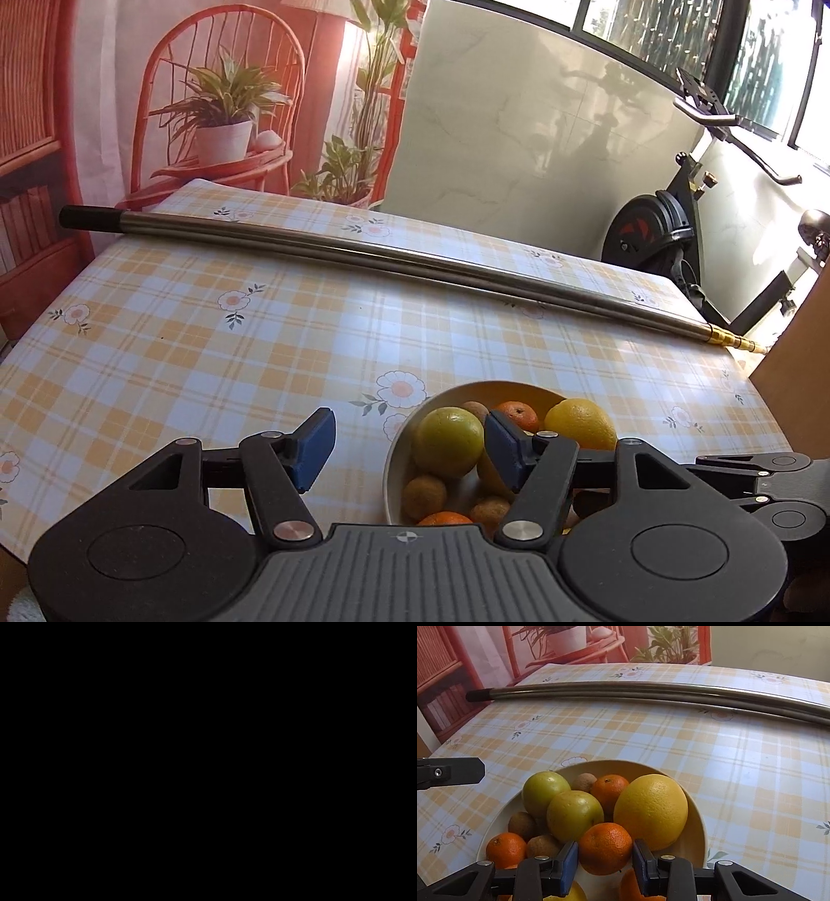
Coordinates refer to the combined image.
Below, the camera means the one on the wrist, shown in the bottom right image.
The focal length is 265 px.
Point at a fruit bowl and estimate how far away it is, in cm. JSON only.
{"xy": [697, 827], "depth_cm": 18.9}
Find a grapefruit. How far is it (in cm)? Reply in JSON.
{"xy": [650, 811], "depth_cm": 17.9}
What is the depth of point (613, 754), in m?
0.32
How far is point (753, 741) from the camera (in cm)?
27.5
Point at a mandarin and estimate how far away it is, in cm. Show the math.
Location: (605, 848)
Edges: (605, 822), (605, 875)
Apparent size = 875 - 822 = 53 px
True size: about 2.8 cm
Distance from the camera = focal length * true size / apparent size = 265 * 2.8 / 53 = 14.0 cm
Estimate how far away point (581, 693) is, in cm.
44.2
